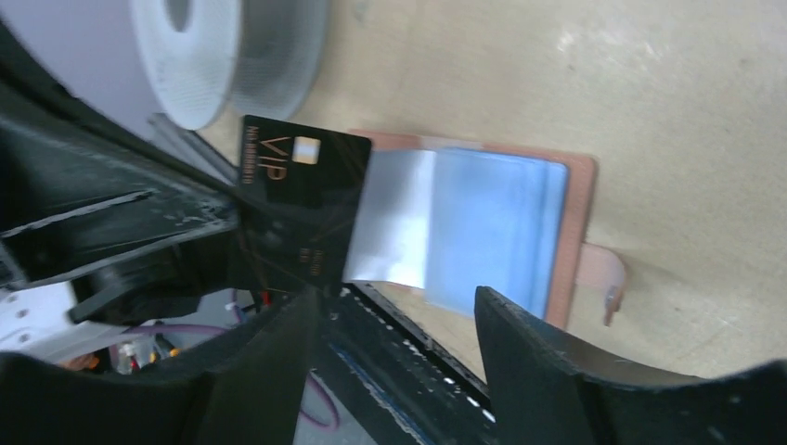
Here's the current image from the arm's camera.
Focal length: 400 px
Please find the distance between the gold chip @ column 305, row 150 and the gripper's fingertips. 7.5 centimetres.
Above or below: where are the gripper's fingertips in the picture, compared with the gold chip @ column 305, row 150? Below.
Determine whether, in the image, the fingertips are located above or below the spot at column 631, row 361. Above.
